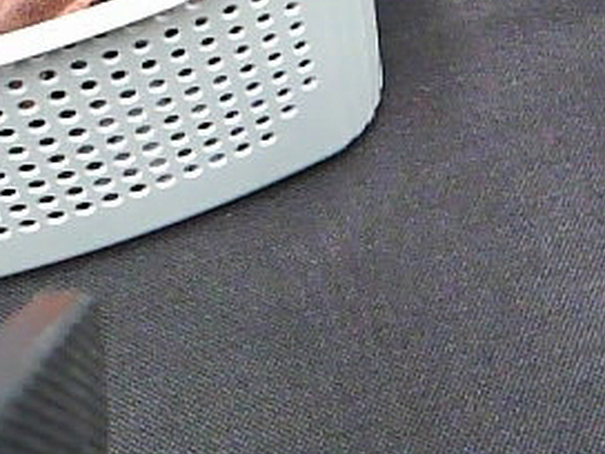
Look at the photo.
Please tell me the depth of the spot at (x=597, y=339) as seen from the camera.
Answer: 39 cm
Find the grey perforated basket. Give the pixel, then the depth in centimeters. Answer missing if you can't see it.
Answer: (x=112, y=127), 38 cm
